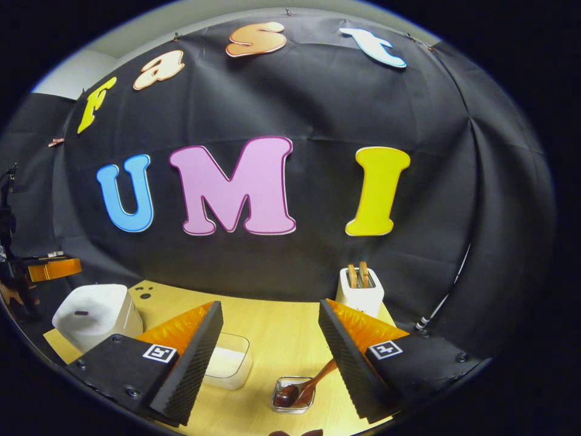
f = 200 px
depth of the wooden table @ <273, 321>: 53.2 cm.
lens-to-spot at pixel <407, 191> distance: 49.3 cm.
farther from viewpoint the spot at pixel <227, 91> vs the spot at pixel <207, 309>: The spot at pixel <227, 91>.
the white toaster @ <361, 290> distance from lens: 45.9 cm.
